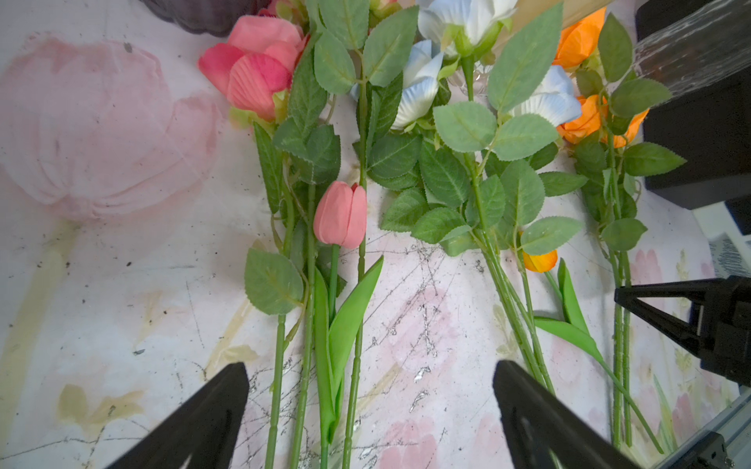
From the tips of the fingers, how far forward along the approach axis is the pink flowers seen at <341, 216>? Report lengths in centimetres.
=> 9.8
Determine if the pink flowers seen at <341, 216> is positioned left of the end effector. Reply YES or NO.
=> YES
